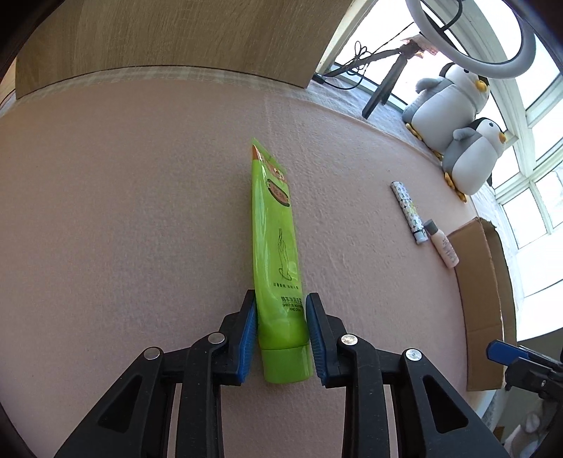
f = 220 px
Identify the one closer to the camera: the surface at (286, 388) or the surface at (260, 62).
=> the surface at (286, 388)
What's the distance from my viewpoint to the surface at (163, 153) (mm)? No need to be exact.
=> approx. 143 mm
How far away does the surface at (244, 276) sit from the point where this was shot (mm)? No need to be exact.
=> approx. 132 mm
